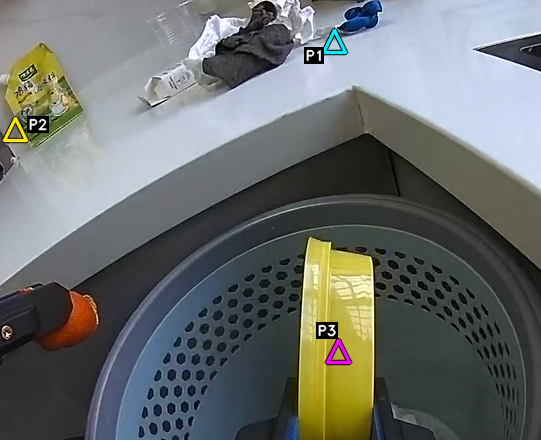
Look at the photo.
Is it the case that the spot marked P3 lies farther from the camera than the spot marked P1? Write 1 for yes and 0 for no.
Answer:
0
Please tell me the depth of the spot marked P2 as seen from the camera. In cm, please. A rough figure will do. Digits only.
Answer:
72
